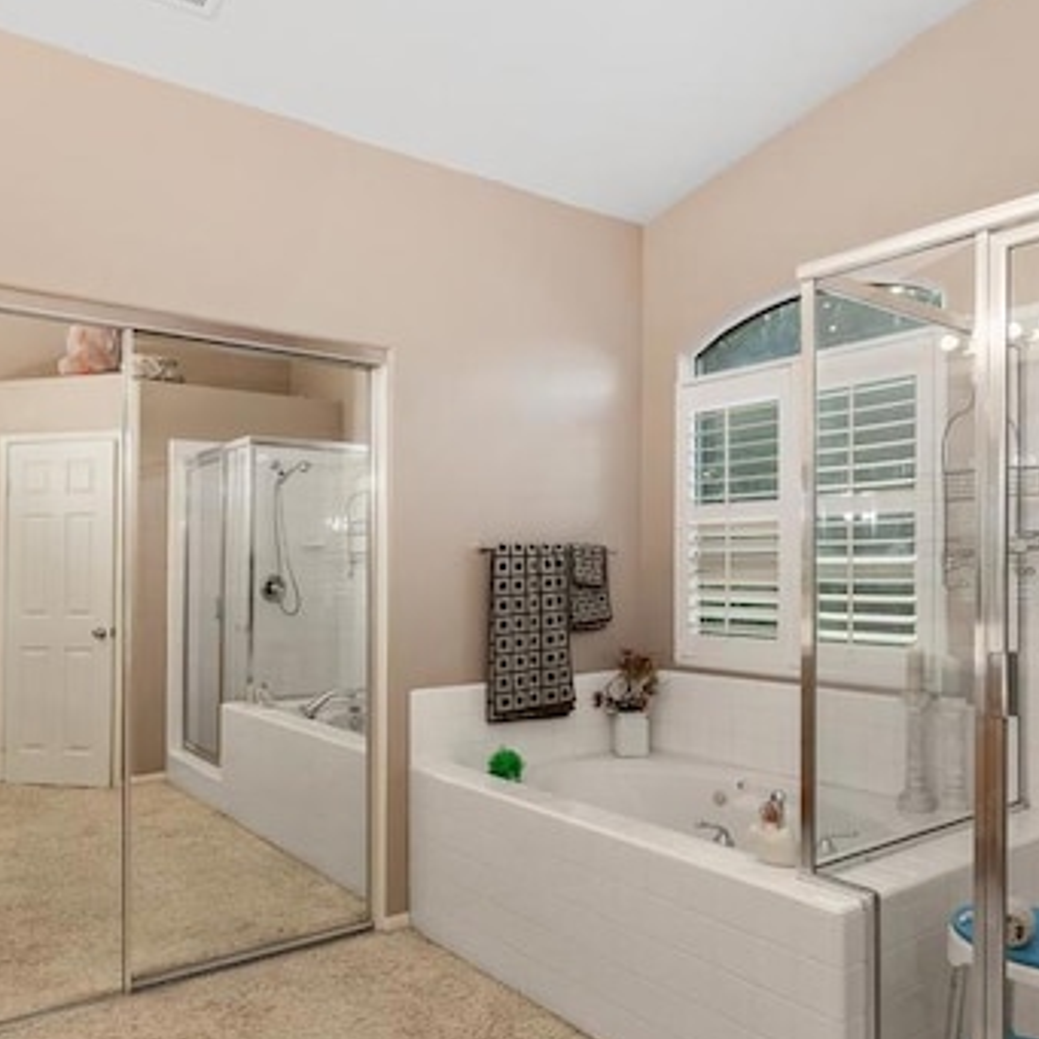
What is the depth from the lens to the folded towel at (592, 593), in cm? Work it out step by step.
Edges: (587, 543), (592, 631)
Physical span across the view ≈ 35.2 cm
Span in pixels = √((592 − 587)² + (631 − 543)²) = 88 px
Focal length ≈ 970 px
Depth = focal length × physical span ÷ span in pixels = 970 × 35.2 ÷ 88 = 388.0 cm
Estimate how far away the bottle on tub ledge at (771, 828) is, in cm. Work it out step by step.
Edges: (773, 790), (774, 865)
Physical span across the view ≈ 18.6 cm
Span in pixels = √((774 − 773)² + (865 − 790)²) = 75 px
Depth = focal length × physical span ÷ span in pixels = 970 × 18.6 ÷ 75 = 240.6 cm
